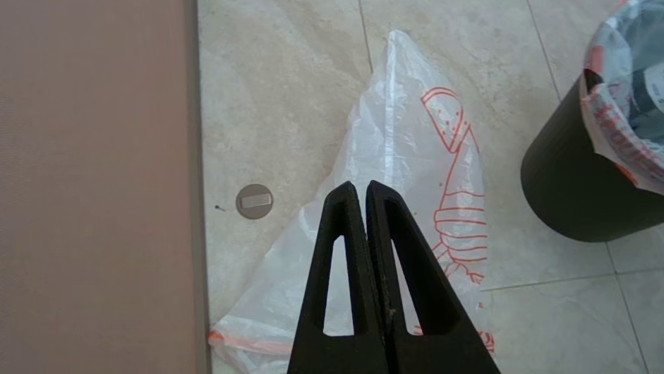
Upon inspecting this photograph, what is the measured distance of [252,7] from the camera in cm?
89.4

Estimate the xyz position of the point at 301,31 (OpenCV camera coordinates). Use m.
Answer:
(-0.058, -0.287, 0.872)

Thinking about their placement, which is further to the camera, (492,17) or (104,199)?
(492,17)

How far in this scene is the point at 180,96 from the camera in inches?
26.21

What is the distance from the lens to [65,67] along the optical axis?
0.369 meters

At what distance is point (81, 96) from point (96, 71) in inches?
1.61

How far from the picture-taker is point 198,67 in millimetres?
817

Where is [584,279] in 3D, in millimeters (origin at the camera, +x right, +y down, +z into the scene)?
(369, 136, 676)

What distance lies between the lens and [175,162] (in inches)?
23.68

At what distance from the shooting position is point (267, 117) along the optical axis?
788mm

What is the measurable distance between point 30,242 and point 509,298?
600 millimetres

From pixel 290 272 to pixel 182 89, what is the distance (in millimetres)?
316

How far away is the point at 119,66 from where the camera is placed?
1.529ft

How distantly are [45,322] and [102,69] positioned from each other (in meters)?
0.238

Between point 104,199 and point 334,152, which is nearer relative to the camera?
point 104,199

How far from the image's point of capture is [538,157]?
26.20 inches

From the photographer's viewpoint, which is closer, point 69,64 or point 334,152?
point 69,64

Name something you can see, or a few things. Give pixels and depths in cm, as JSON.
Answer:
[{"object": "new bag", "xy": [405, 141], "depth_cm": 59.0}, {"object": "black bin", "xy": [574, 190], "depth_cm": 59.6}]
